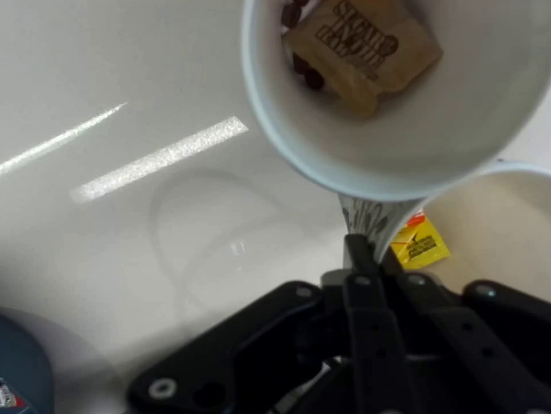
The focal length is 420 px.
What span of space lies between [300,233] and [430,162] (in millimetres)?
159

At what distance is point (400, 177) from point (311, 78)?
93mm

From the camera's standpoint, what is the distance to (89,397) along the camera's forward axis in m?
0.350

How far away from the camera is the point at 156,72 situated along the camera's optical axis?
23.9cm

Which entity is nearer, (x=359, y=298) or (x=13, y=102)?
(x=359, y=298)

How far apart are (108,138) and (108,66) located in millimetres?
41

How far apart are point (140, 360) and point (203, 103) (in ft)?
0.689

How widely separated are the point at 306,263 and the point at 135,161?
13.2 centimetres

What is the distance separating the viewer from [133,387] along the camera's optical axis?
85mm

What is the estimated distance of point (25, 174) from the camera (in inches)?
10.44

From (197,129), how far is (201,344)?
17.5 cm

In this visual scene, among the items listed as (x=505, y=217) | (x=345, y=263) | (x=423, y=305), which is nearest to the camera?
(x=423, y=305)

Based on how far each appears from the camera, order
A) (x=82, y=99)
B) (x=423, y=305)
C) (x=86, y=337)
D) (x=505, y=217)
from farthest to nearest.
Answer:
(x=86, y=337) > (x=82, y=99) > (x=505, y=217) > (x=423, y=305)

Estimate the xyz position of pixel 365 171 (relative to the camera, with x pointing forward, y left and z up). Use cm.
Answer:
(13.6, -3.0, 1.2)

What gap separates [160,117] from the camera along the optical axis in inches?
9.87

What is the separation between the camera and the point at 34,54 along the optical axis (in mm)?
235

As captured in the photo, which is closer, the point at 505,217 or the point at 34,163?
the point at 505,217

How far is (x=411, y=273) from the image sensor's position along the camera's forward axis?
13.0 cm

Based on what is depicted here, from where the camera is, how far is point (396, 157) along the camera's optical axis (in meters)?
0.144

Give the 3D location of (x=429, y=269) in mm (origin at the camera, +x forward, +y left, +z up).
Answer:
(222, -83, -33)

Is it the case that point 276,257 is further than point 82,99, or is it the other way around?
point 276,257

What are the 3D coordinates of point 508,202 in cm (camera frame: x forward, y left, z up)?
(18.2, -10.3, 0.2)

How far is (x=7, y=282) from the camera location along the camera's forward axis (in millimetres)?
299
